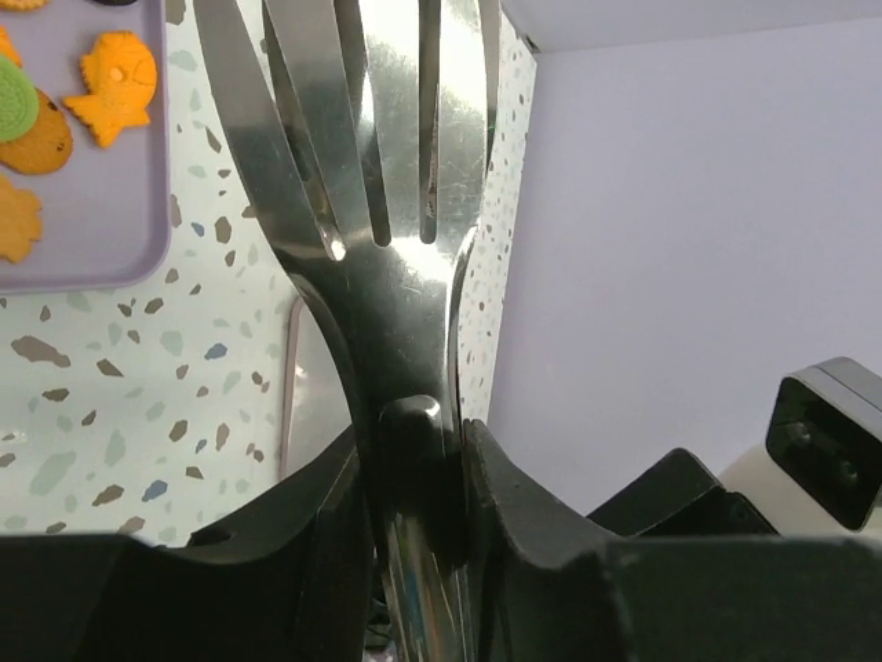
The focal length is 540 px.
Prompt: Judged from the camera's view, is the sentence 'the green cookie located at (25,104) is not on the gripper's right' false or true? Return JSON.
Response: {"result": "true"}

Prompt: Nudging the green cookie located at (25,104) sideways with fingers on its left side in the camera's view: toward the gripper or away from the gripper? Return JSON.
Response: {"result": "toward the gripper"}

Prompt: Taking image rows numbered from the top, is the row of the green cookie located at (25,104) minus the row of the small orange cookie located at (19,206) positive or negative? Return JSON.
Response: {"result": "negative"}

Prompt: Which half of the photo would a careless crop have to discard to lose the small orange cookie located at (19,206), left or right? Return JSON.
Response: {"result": "left"}

